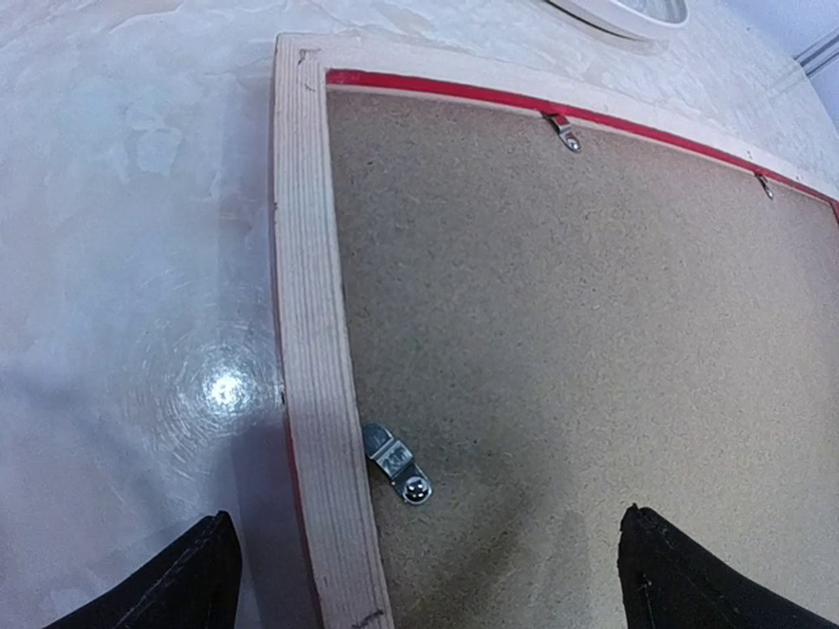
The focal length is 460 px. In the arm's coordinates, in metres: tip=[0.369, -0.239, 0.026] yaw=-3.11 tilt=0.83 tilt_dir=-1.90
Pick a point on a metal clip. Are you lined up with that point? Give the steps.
Metal clip: at (386, 451)
Where the gripper would land if it went straight down: (411, 537)
Offset right in the image ~ -0.006 m
Offset up in the image ~ 0.021 m
Image right, in the arm's axes = (cos(yaw), sin(yaw)) = (cos(-3.11), sin(-3.11)) = (-1.000, -0.032)
Image up, in the arm's axes = (-sin(yaw), cos(yaw)) = (0.032, -1.000)
Move = offset right * image right + offset up * image up = -0.006 * (-1.000, -0.032) + 0.021 * (0.032, -1.000) = (0.007, -0.021) m
New position = tip + move = (0.369, -0.239) + (0.007, -0.021) = (0.376, -0.260) m
Length of the move = sqrt(0.007**2 + (-0.021)**2) = 0.022 m
Lined up (within 0.02 m)? 0.022 >= 0.02, so no
